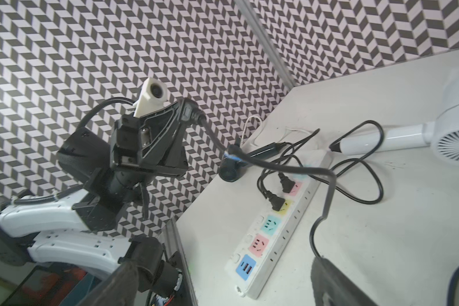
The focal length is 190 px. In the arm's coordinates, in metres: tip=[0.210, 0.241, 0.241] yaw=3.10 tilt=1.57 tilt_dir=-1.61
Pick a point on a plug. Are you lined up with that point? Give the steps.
Plug: pixel (199, 116)
Spot straight below the gripper: below the picture
Gap right in the picture ≈ -0.003 m
Gap up in the picture ≈ 0.164 m
Picture right, in the arm's axes = (cos(yaw), sin(yaw)) = (cos(3.10), sin(3.10)) = (-0.999, 0.042)
Picture up, in the arm's axes = (-sin(yaw), cos(yaw)) = (-0.042, -0.999)
Move = gap right × picture right + gap up × picture up = -0.003 × (-0.999, 0.042) + 0.164 × (-0.042, -0.999) = (-0.004, -0.164) m
New position = tip + move = (0.210, 0.241) + (-0.004, -0.164) = (0.206, 0.077) m
Distance to move = √((-0.004)² + (-0.164)²) = 0.164 m
Lined up (within 0.02 m)? 0.164 ≥ 0.02, so no
